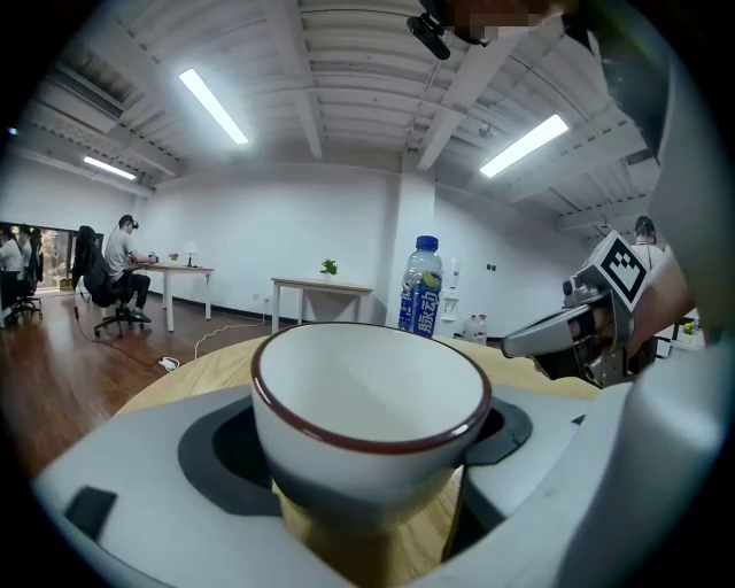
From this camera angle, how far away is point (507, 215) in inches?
101.75

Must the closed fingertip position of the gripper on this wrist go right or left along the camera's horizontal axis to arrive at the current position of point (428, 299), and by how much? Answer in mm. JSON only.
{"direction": "right", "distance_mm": 93}

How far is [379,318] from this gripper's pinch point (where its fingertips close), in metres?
2.57

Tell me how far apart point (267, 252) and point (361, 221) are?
1.49 meters

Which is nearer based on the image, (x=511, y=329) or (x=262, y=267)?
(x=262, y=267)

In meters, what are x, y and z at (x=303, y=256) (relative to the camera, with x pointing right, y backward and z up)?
(-0.930, -2.439, 0.542)

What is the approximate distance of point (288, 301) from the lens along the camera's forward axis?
2498 mm

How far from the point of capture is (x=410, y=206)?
7.465 ft

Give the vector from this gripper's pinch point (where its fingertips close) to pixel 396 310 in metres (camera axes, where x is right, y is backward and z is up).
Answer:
(0.410, -2.323, -0.189)

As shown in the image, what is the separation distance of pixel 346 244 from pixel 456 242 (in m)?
1.75

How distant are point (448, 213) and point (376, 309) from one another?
76.21 inches

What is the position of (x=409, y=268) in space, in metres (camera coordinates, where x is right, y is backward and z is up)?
(0.074, -0.300, 0.045)

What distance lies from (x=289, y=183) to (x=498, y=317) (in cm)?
425.7

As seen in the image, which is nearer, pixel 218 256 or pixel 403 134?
pixel 403 134

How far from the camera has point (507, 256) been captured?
267.7 centimetres

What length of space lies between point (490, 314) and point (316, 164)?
384.4cm

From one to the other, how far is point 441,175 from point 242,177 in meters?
3.25

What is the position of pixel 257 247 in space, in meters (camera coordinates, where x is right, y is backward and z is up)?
(-1.669, -2.361, 0.705)

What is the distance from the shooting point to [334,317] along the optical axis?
2607 millimetres

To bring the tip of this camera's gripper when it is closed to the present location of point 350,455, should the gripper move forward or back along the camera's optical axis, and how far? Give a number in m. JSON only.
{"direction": "back", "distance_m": 0.058}

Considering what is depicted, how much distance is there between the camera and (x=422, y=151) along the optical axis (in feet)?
6.69

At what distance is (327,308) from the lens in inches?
101.63

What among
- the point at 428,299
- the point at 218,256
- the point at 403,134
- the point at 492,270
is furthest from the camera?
the point at 492,270

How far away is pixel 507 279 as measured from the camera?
107.26 inches

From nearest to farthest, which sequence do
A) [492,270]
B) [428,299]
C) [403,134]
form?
1. [428,299]
2. [403,134]
3. [492,270]

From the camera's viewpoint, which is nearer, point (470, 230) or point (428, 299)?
point (428, 299)

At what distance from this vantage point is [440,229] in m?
2.53
